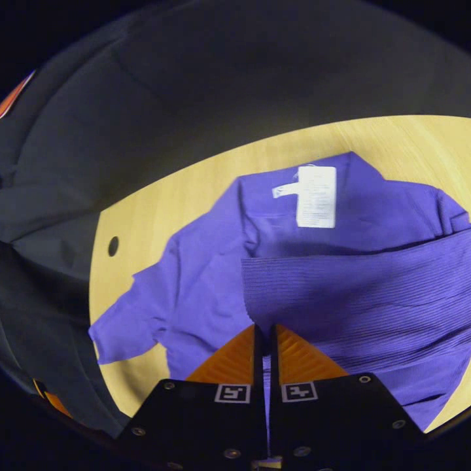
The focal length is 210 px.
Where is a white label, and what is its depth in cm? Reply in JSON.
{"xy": [315, 196], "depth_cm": 24.6}
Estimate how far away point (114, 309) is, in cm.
35.6
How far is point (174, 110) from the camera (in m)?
0.19
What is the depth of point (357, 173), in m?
0.22
